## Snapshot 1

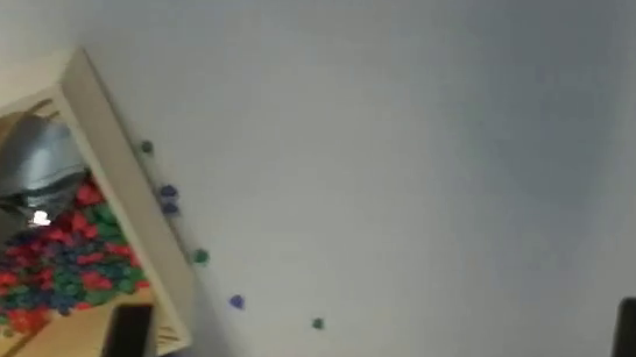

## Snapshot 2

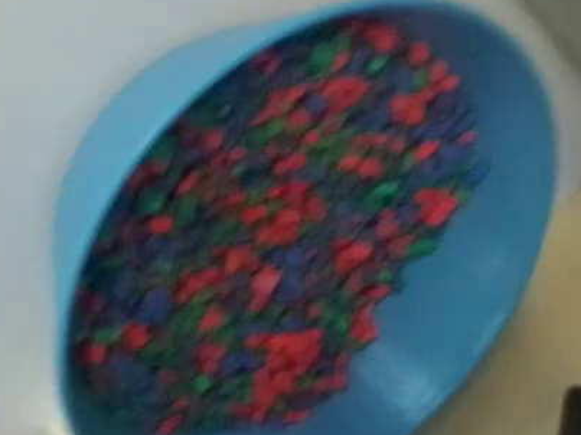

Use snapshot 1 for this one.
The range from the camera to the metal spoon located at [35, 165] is 14.5 inches.
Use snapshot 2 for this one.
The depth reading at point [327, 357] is 14.7 inches.
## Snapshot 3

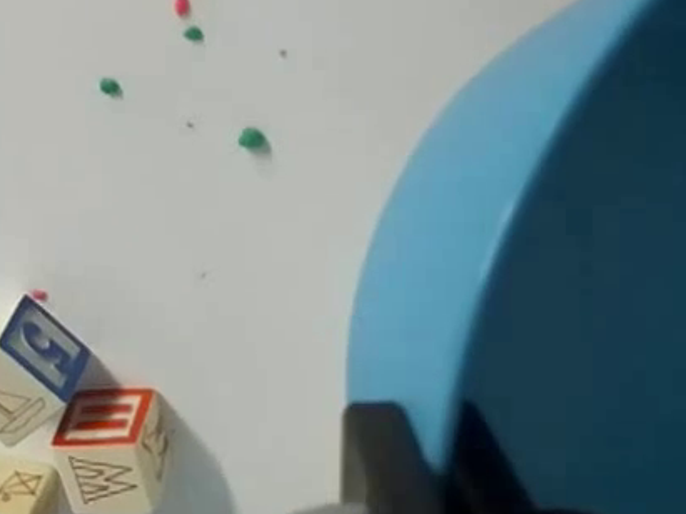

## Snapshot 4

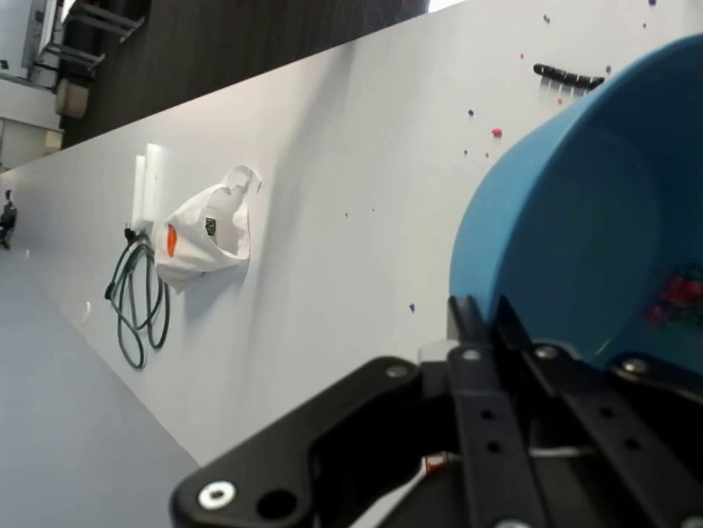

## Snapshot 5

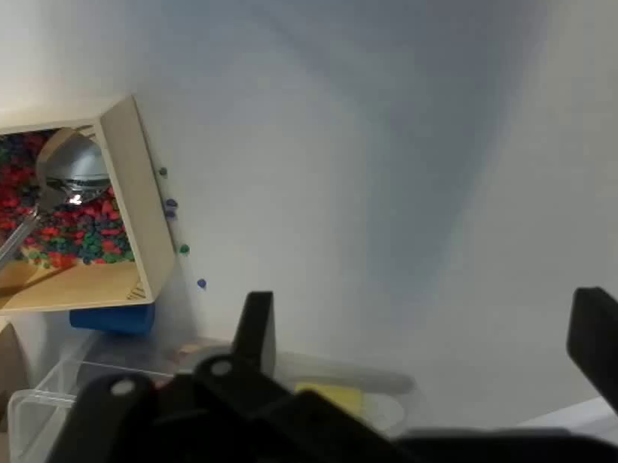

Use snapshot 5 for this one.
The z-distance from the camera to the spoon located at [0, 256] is 14.9 inches.
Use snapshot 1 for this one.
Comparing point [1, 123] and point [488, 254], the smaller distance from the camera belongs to point [1, 123].
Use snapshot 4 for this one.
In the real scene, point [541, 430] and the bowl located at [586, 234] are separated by 5.5 inches, point to point.
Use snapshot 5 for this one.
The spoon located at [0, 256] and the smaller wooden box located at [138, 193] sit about 4.0 inches from each other.
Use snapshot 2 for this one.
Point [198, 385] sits 13.5 inches from the camera.
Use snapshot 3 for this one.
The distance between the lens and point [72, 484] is 15.7 inches.
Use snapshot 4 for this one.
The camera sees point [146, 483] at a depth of 40.6 inches.
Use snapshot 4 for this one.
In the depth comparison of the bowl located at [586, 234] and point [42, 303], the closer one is the bowl located at [586, 234].
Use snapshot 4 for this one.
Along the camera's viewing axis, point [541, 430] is 4.5 inches out.
